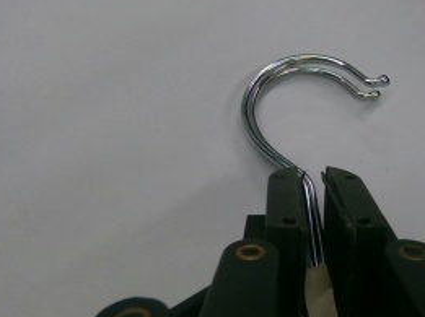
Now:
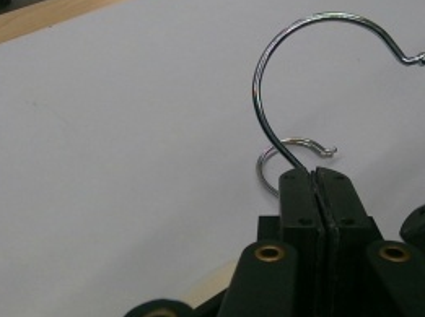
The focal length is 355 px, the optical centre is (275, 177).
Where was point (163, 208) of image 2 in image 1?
[62, 208]
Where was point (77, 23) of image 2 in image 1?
out of view
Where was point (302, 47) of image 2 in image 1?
out of view
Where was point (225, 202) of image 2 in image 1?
[189, 190]
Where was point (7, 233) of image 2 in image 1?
out of view
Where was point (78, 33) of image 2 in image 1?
out of view
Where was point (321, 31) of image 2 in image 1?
out of view
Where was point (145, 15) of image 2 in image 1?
out of view
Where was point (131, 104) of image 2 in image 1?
out of view
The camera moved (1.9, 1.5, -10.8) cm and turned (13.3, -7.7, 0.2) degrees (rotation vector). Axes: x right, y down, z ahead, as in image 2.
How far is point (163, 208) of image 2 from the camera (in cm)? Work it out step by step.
In image 1: (62, 208)
Lens distortion: small
With the camera's turn undone = (62, 208) rotated by (-13.3, 7.7, -0.2) degrees = (115, 290)
Parallax in y = 290 - 208 = 82 px
Pixels from centre = 290 - 177 = 113 px
Depth = (focal length * move down - pixels from centre * move ahead) / parallax = (355 * 1.5 - 113 * (-10.8)) / 82 = (532.5 - (-1220.4)) / 82 = 1752.9 / 82 = 21.4 cm
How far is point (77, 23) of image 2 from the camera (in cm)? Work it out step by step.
In image 1: out of view, so can't triangulate
Estimated depth ~ 33.2 cm
